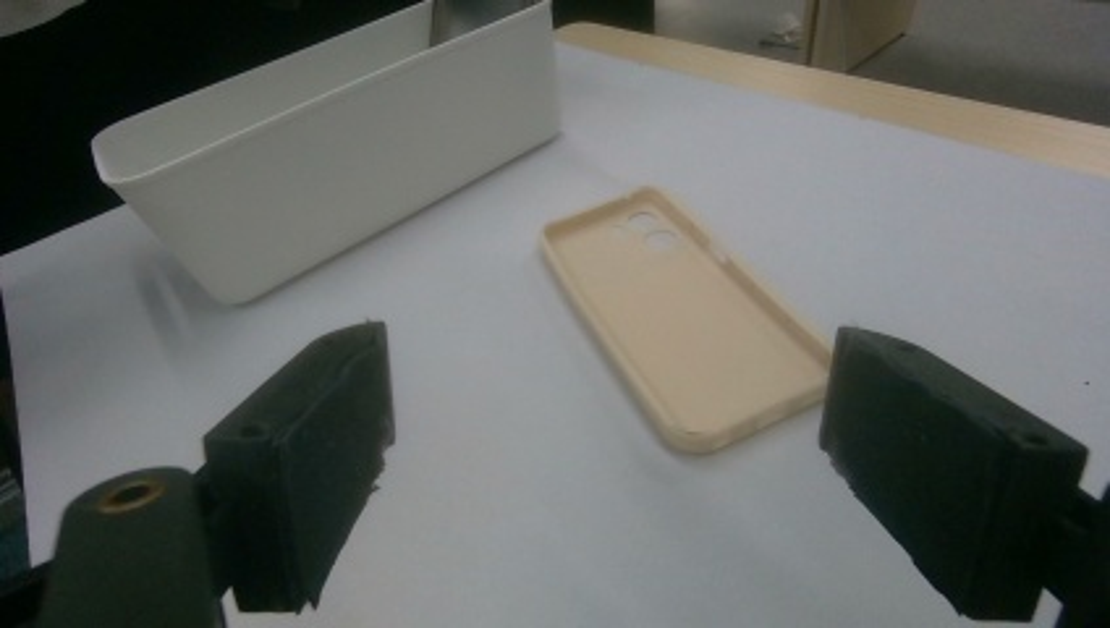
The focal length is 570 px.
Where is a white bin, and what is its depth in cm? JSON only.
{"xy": [284, 163], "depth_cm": 30.4}
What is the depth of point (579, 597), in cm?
19.2
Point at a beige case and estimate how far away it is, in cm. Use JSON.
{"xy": [723, 362], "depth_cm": 24.9}
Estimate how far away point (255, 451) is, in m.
0.064
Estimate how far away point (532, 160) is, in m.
0.401
